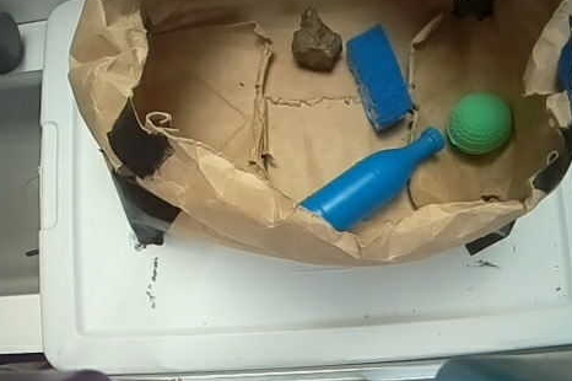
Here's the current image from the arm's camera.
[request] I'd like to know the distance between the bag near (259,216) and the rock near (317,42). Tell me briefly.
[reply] About 172 mm, straight-line.
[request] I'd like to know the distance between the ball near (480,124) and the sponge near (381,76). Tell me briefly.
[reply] About 73 mm, straight-line.
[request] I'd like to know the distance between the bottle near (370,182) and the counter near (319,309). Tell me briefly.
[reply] About 94 mm, straight-line.
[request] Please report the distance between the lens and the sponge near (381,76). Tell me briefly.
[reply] 270 mm or so.
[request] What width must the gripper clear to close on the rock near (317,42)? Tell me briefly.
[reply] About 36 mm, judging by the image.
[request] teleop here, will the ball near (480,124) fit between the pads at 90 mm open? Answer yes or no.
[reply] yes
